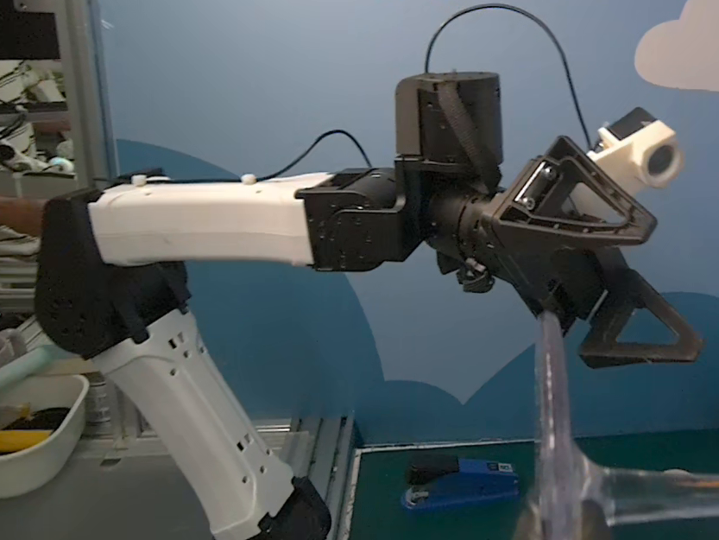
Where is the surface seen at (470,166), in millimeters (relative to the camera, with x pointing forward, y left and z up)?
(394, -76, 67)

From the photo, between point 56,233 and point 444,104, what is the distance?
1.092 ft

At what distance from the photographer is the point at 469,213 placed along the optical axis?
0.399 m

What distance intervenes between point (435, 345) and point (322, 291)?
0.596ft

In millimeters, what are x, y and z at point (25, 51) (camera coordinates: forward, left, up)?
(886, 403, 267)

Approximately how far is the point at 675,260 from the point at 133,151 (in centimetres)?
76.1

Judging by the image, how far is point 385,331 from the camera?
90.6 cm

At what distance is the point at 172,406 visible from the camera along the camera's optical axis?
1.896 ft

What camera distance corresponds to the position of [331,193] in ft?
1.461

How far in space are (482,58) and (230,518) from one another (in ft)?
1.797

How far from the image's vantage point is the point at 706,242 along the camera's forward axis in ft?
2.613

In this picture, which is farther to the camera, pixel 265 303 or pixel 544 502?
pixel 265 303

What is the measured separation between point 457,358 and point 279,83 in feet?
1.467

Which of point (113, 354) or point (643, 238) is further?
point (113, 354)

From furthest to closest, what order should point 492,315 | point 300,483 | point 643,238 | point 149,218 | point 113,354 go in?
point 492,315, point 300,483, point 113,354, point 149,218, point 643,238

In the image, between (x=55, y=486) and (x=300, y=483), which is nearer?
(x=300, y=483)

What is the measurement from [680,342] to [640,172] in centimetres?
10.5

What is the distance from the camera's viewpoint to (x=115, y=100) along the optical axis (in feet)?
2.675

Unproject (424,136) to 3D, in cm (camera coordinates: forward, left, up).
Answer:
(40.1, -4.5, 8.6)

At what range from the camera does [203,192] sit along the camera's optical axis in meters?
0.515

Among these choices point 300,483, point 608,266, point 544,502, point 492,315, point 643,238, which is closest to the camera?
point 544,502

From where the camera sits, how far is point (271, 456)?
2.002ft

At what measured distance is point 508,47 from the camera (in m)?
0.726
